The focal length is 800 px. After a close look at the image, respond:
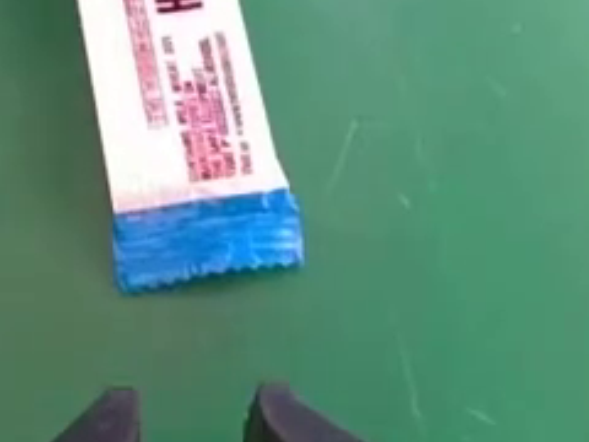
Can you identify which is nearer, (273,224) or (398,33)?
(273,224)

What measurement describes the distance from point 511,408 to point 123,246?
0.236 feet

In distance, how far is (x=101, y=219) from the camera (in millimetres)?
141

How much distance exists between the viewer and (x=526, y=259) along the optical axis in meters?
0.15

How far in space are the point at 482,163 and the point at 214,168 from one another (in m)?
0.05

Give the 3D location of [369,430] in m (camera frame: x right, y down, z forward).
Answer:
(0.012, 0.036, 0.139)

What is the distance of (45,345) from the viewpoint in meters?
0.13

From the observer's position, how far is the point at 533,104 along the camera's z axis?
16.2 cm

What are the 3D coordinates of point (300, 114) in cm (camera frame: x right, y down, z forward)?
(0.0, -2.0, 15.4)

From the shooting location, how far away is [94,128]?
146mm

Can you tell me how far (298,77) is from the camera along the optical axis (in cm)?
15.6

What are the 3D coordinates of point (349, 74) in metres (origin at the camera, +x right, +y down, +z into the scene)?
(0.009, -0.027, 0.158)

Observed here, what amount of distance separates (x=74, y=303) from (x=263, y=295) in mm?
33

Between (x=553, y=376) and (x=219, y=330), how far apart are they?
0.06 meters

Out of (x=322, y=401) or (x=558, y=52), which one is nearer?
(x=322, y=401)

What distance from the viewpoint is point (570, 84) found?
0.540ft

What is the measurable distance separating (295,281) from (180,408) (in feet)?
0.10

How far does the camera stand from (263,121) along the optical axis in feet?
0.47

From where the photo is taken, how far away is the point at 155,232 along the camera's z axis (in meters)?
0.14

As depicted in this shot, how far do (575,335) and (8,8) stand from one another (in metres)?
0.12

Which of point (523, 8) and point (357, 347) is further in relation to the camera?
point (523, 8)
